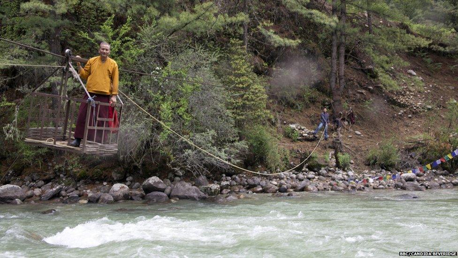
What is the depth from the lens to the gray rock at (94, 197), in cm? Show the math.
Edge pixels: (87, 197), (100, 197)
Actual size across the view ≈ 33.0 cm
Size in pixels = 100 − 87 = 13 px
Focal length ≈ 420 px
Depth = focal length × actual size ÷ size in pixels = 420 × 33.0 ÷ 13 = 1066.2 cm
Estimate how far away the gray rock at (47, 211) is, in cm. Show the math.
Edge pixels: (40, 212), (57, 211)
Actual size across the view ≈ 36.7 cm
Size in pixels = √((57 − 40)² + (212 − 211)²) = 17 px
Depth = focal length × actual size ÷ size in pixels = 420 × 36.7 ÷ 17 = 906.7 cm
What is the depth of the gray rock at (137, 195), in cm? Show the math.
Edge pixels: (130, 195), (144, 195)
Actual size across the view ≈ 40.5 cm
Size in pixels = 144 − 130 = 14 px
Depth = focal length × actual size ÷ size in pixels = 420 × 40.5 ÷ 14 = 1215.0 cm
